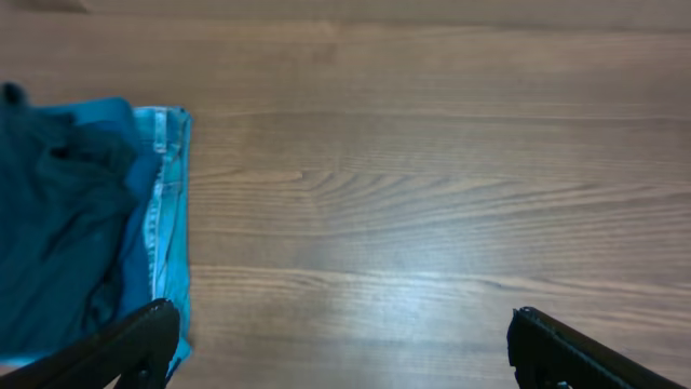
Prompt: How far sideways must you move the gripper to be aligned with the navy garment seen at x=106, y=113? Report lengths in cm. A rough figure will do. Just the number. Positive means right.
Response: -25

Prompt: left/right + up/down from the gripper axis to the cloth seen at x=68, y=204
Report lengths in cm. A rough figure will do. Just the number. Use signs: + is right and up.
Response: (-26, -8)

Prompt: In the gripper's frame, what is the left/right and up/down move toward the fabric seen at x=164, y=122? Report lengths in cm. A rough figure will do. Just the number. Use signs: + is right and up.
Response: (-21, -3)

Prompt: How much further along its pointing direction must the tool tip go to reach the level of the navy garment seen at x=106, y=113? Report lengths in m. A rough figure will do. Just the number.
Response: 0.30

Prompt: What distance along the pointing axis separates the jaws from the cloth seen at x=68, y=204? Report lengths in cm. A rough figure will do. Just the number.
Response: 22

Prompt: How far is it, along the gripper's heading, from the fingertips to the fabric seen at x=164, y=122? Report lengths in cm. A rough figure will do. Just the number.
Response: 32

